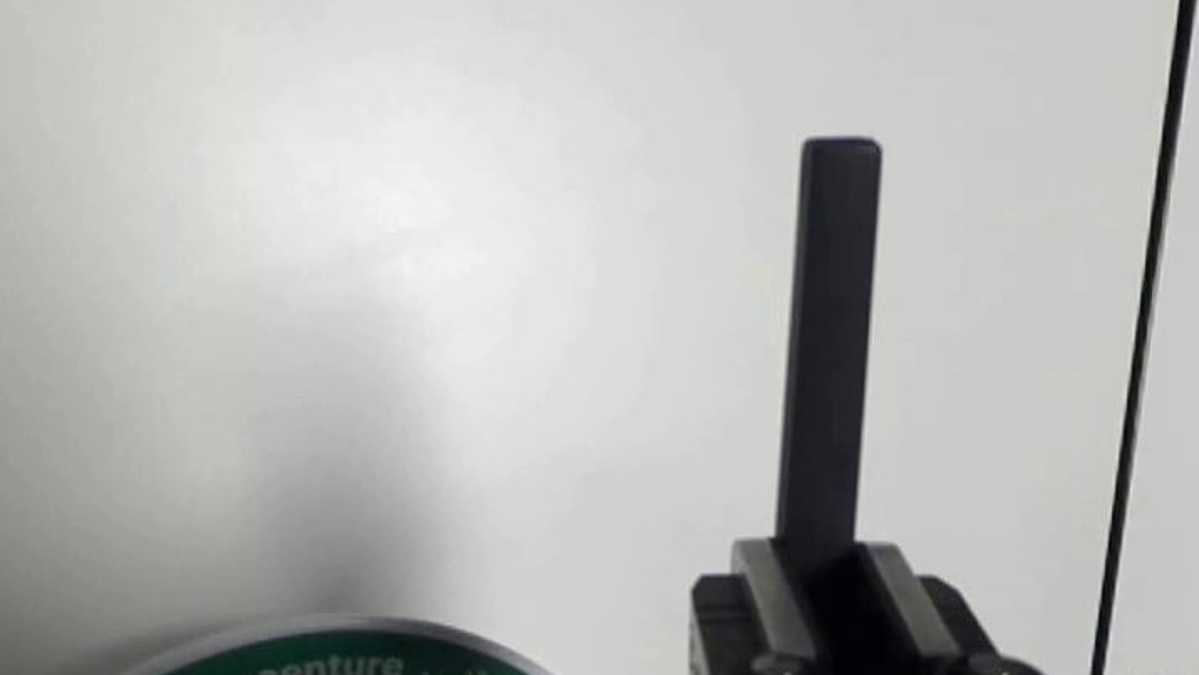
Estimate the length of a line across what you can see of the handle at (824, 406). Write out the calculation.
True size ≈ 5.8 cm
Edge pixels: (813, 573), (842, 138)
Size in pixels = √((842 - 813)² + (573 - 138)²) = 436 px
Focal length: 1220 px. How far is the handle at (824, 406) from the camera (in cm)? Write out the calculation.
Depth = focal length · true size / size in pixels = 1220 · 5.8 / 436 = 16.2 cm
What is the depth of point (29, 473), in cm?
26.9
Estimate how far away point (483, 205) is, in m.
0.304
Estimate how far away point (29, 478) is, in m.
0.269
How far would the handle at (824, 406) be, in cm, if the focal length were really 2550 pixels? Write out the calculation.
Depth = focal length · true size / size in pixels = 2550 · 5.8 / 436 = 33.9 cm
